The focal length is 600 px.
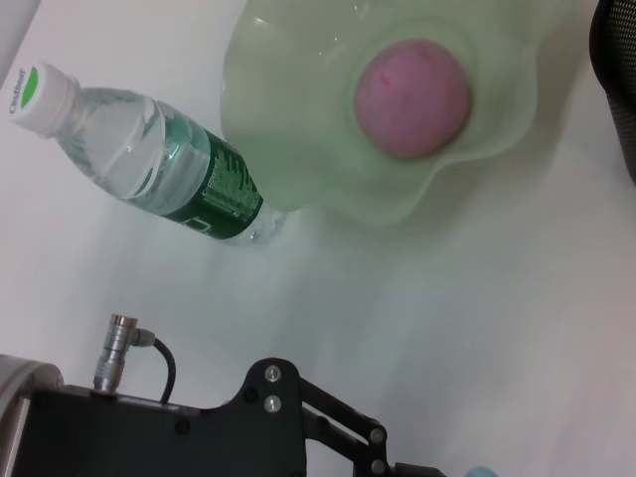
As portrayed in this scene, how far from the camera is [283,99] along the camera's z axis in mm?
399

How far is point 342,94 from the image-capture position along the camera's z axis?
1.324ft

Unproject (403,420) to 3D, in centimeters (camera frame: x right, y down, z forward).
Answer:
(4.3, 9.8, 32.6)

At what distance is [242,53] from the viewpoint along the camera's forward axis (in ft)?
1.291

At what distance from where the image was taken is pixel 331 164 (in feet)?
1.240

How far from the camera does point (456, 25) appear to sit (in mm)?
375

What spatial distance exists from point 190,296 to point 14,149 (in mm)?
305

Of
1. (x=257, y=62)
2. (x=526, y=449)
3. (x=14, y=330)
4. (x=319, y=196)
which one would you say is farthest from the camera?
(x=14, y=330)

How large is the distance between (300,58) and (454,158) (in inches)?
6.58

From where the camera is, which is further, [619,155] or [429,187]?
[429,187]

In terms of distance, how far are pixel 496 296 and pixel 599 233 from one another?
0.059 m

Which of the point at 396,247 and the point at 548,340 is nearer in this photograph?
the point at 548,340

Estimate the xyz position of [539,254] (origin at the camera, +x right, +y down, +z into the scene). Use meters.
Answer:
(0.111, 0.008, 0.314)

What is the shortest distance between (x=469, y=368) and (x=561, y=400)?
4.7 centimetres

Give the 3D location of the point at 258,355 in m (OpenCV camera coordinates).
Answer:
(-0.042, 0.074, 0.387)

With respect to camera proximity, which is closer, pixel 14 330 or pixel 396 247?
pixel 396 247

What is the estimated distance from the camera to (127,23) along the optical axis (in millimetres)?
567

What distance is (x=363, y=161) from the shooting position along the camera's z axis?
376mm

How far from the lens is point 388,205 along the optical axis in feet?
1.057

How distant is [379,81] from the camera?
336 millimetres

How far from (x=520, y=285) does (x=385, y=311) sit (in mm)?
77

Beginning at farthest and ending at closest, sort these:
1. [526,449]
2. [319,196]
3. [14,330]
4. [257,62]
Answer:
[14,330], [257,62], [319,196], [526,449]

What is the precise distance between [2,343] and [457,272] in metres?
0.410
